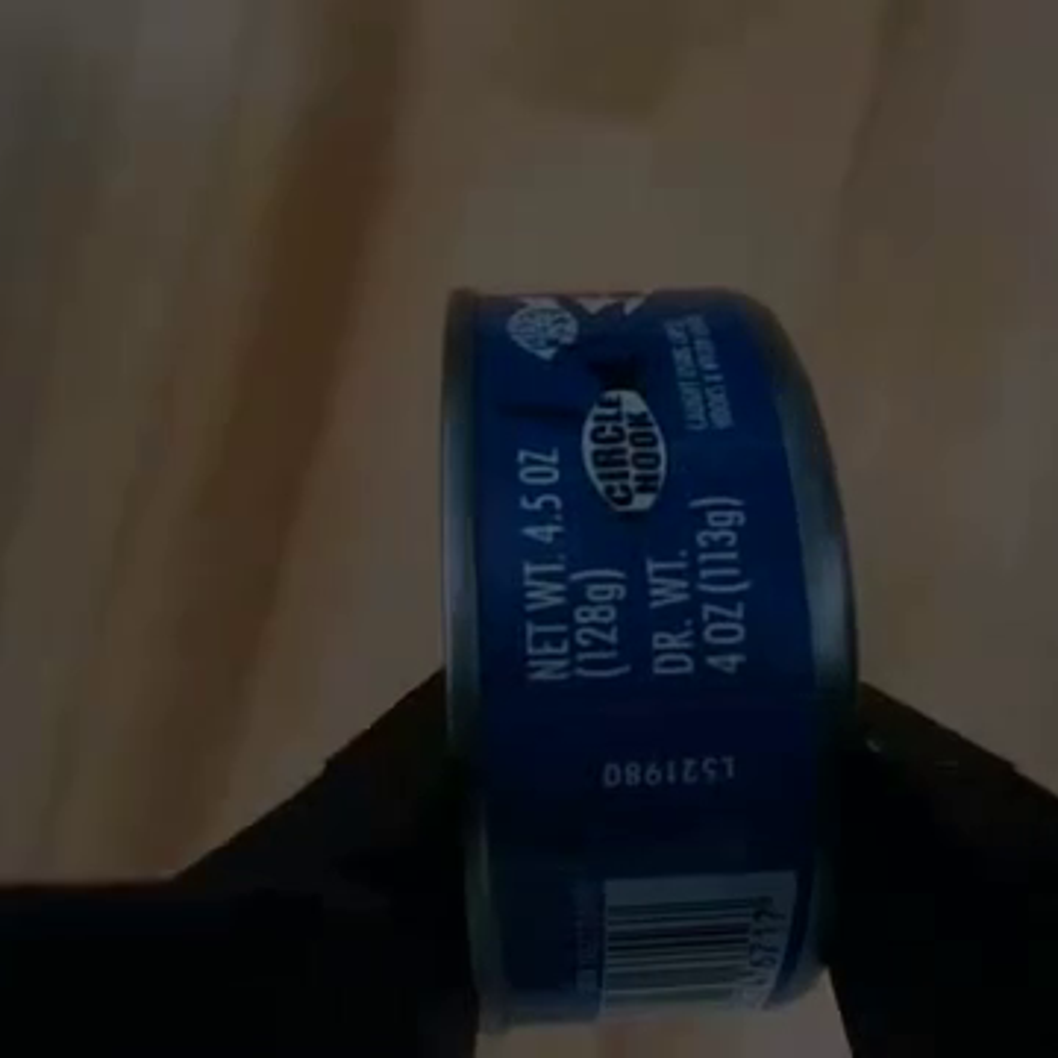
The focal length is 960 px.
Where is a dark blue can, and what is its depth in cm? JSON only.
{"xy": [642, 636], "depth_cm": 7.7}
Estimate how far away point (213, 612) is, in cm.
24.9
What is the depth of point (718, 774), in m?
0.08
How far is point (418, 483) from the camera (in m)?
0.24
